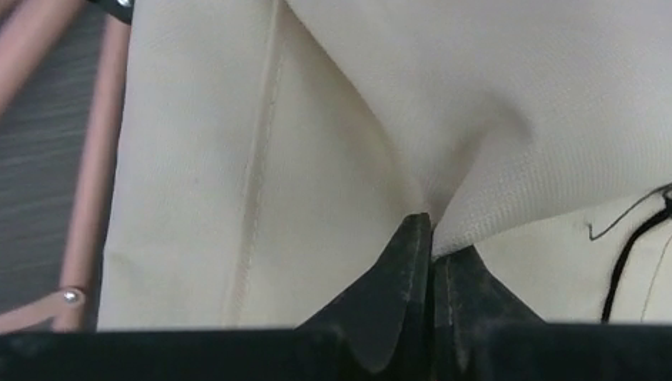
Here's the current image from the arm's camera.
In this picture, how far from the camera is the surface at 109,36 in cm?
=> 30.1cm
Give an estimate of the distance between the surface at 246,6 and the surface at 408,67. (in cm)
=> 5.9cm
Which is farther from the spot the photo was taken from, the surface at 211,307 or the surface at 437,76?
=> the surface at 211,307
